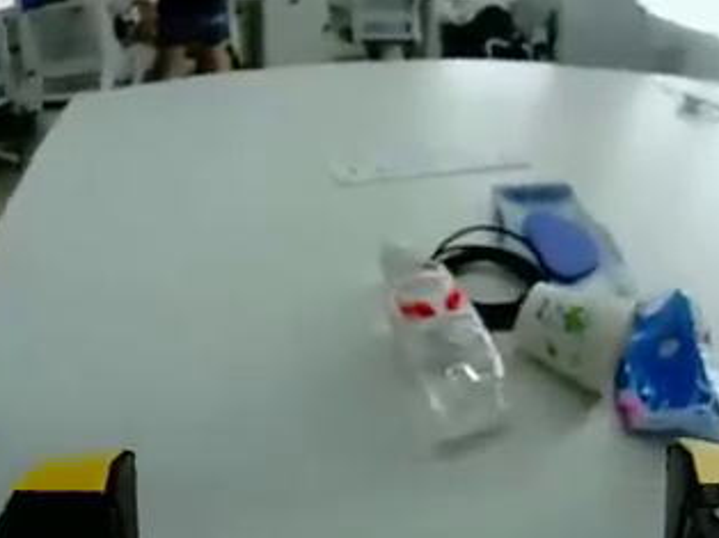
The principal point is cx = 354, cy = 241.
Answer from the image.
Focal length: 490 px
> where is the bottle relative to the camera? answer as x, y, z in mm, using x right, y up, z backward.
[37, -60, -318]
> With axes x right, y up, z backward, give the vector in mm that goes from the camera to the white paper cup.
[129, -59, -323]
